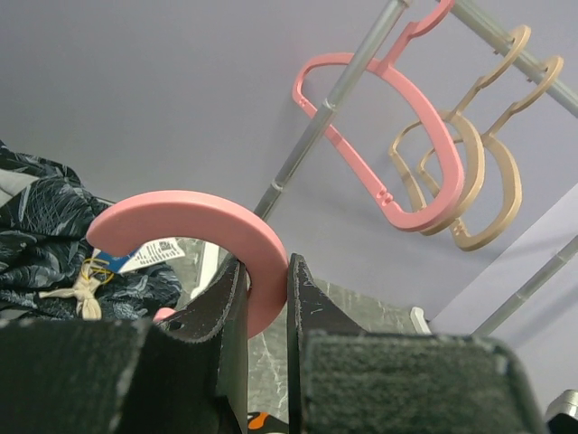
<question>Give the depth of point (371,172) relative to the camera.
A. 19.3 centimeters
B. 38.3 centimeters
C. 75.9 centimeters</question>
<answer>B</answer>
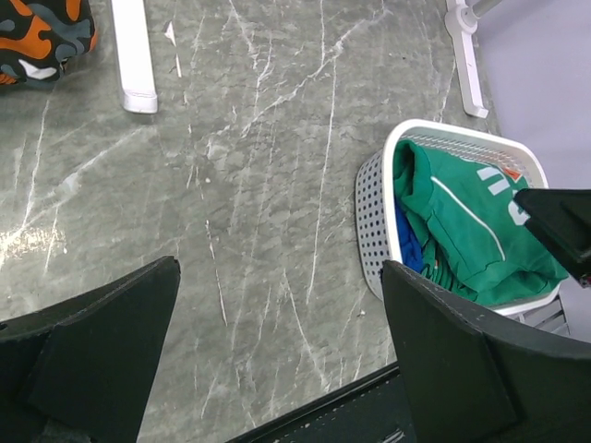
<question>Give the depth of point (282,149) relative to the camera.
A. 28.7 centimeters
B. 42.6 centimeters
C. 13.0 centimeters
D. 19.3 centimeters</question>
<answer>B</answer>
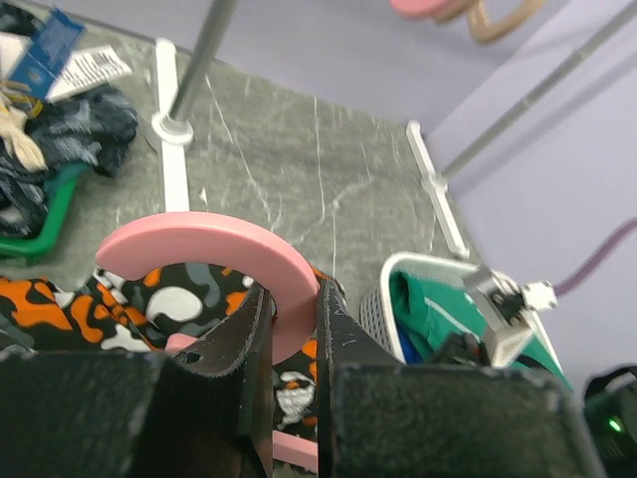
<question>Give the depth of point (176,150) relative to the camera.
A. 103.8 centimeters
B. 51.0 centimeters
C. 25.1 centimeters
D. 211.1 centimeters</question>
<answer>B</answer>
